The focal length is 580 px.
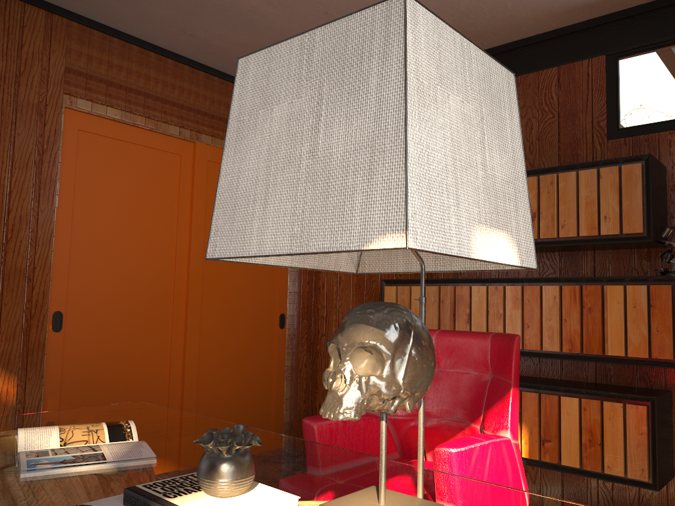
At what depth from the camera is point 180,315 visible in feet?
12.0

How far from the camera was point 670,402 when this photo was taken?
2665mm

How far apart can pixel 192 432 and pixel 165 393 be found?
6.12ft

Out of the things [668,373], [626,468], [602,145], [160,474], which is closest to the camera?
[160,474]

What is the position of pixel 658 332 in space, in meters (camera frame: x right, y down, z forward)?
(1.36, 0.34, 2.48)

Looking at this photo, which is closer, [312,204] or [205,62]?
[312,204]

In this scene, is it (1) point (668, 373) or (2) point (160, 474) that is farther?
(1) point (668, 373)

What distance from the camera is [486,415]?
6.67 ft

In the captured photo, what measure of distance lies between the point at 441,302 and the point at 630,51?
1597 mm

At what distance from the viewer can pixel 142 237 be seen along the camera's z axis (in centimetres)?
349

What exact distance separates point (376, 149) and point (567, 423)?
8.16ft

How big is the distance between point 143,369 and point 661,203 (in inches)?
114

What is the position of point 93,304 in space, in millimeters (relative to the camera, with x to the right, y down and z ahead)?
(-1353, 283, 3238)

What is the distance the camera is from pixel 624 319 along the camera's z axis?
8.46ft

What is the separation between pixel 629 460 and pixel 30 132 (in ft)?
10.6

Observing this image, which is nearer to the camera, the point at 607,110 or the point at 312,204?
the point at 312,204

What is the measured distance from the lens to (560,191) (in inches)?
110

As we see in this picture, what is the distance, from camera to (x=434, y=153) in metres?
0.62

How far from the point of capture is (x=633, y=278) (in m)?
2.58

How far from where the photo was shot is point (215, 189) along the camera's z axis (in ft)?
12.7

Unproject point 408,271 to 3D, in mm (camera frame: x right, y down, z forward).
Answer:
(113, 30, 929)

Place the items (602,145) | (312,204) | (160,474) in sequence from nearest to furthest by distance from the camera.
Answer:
1. (312,204)
2. (160,474)
3. (602,145)

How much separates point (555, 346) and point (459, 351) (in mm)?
746
